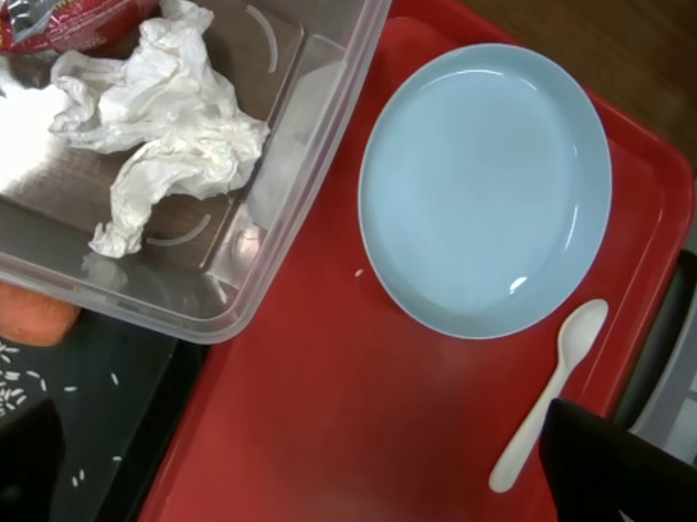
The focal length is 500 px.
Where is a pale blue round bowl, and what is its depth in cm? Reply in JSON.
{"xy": [485, 173], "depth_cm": 33.0}
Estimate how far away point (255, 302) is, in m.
0.198
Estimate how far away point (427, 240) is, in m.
0.323
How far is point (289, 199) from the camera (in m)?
0.199
